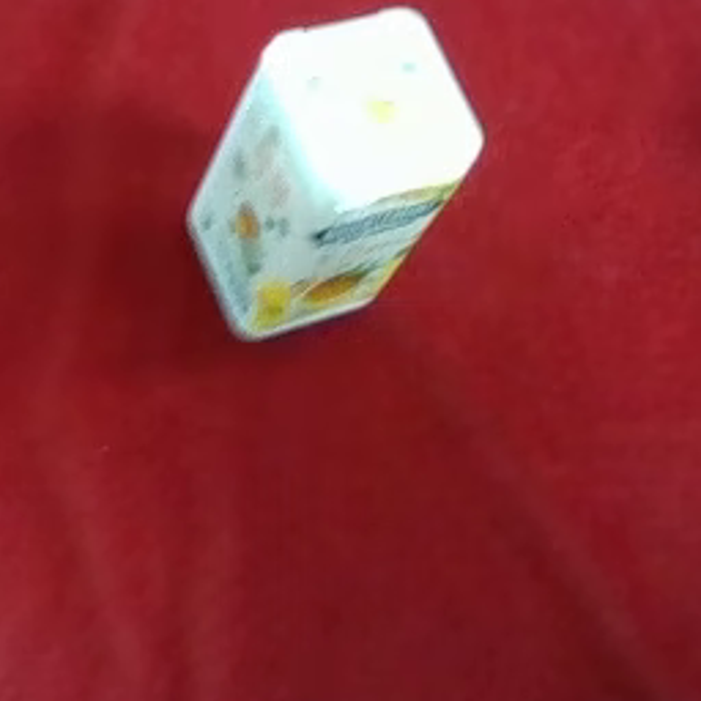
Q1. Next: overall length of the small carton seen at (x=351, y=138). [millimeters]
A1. approximately 90 millimeters

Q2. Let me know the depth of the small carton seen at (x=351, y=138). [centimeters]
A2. approximately 37.4 centimeters

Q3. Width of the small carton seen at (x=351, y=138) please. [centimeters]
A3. approximately 5.3 centimeters

